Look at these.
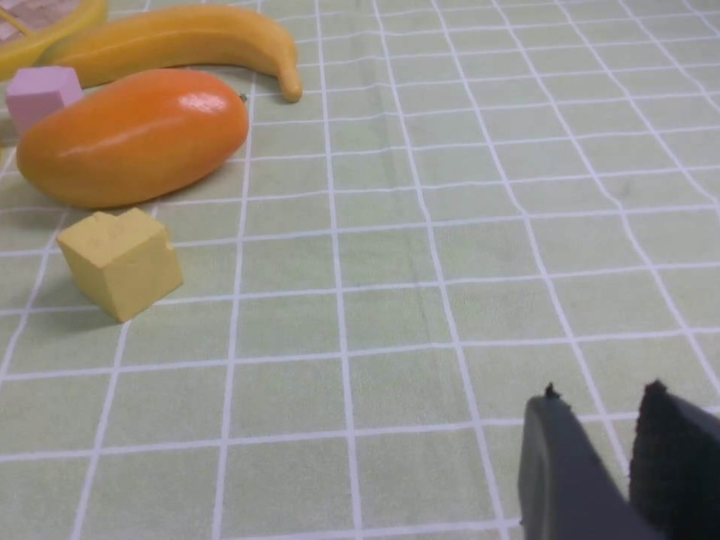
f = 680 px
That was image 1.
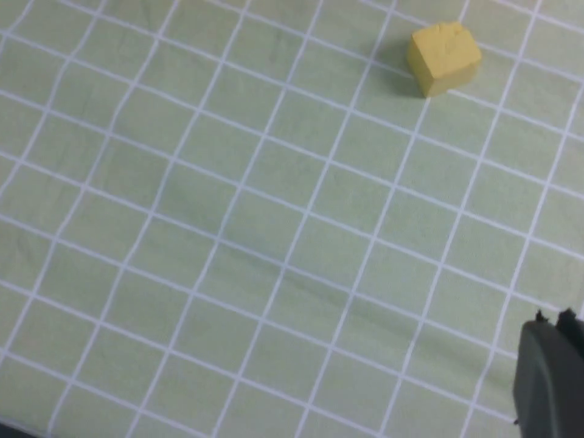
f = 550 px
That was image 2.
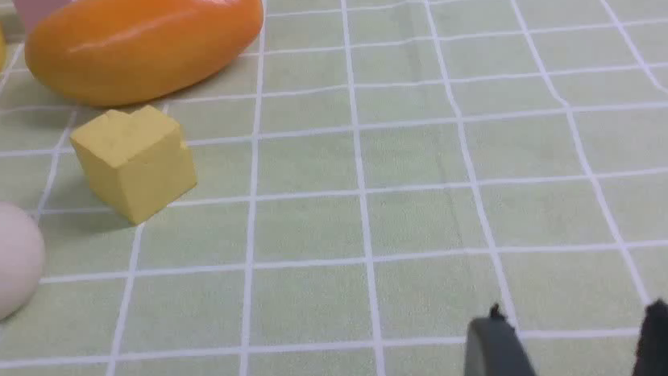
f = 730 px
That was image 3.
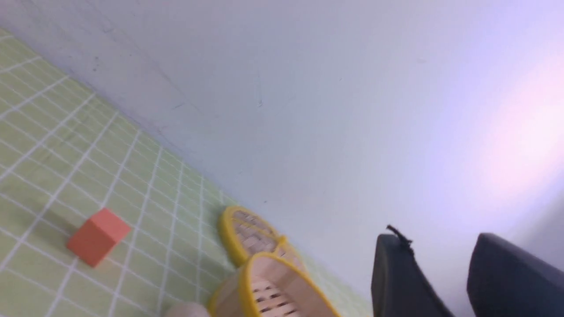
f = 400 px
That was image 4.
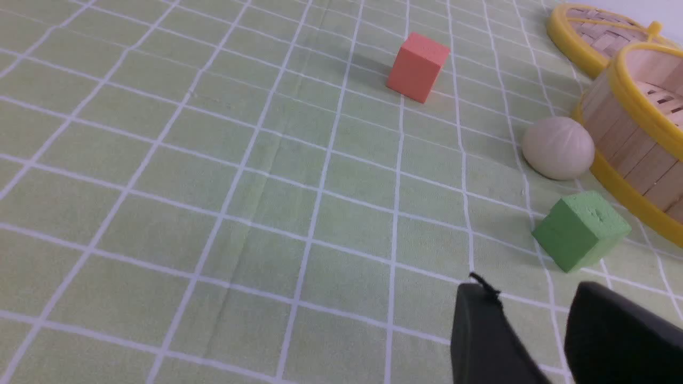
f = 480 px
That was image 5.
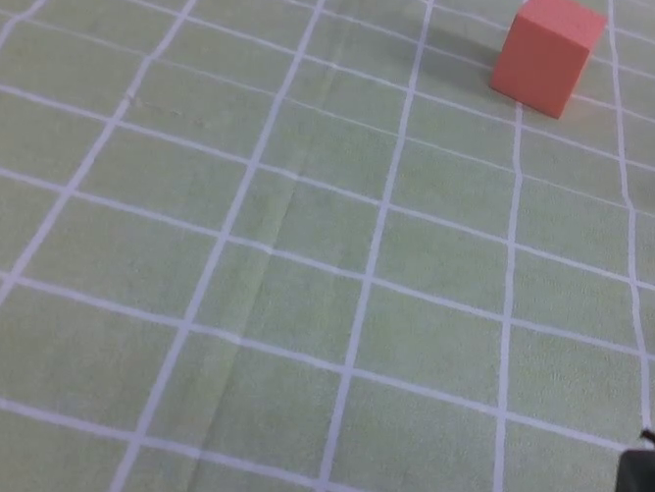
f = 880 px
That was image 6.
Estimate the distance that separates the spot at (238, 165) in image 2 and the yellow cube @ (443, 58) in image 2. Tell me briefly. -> Close to 15.3 centimetres.
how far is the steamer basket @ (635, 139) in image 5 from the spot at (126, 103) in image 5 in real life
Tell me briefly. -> roughly 36.6 centimetres
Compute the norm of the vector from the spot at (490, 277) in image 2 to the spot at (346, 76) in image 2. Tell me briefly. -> approx 17.1 centimetres
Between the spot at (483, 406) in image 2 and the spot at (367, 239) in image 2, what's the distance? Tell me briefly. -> 13.0 centimetres or so.
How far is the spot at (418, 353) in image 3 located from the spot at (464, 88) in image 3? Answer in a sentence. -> I'd say 16.0 centimetres.
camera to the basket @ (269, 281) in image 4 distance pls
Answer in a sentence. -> It's about 59.6 centimetres away.
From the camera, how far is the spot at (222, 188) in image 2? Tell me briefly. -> About 38.0 centimetres from the camera.
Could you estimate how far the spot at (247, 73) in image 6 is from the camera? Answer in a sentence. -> The camera is 37.1 centimetres from the spot at (247, 73) in image 6.
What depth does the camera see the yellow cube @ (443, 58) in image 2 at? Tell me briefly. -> Looks like 35.3 centimetres.
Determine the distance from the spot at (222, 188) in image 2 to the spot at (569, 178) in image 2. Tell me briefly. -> Best guess: 23.7 centimetres.
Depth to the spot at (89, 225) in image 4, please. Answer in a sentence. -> Its depth is about 38.9 centimetres.
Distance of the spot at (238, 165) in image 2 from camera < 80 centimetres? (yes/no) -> Yes
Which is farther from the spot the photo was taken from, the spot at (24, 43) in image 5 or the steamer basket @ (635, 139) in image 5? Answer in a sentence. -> The steamer basket @ (635, 139) in image 5 is the more distant one.
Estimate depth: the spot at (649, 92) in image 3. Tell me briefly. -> 35.9 centimetres from the camera.
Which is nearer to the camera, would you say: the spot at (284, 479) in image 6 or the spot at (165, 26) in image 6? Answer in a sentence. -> The spot at (284, 479) in image 6 is closer to the camera.
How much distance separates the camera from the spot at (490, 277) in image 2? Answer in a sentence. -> The camera is 35.8 centimetres from the spot at (490, 277) in image 2.
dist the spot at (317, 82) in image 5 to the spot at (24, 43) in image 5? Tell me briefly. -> Close to 20.0 centimetres.
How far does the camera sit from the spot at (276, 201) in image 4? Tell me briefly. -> Looks like 86.2 centimetres.
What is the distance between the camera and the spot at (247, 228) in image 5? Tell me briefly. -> Depth: 26.6 centimetres.
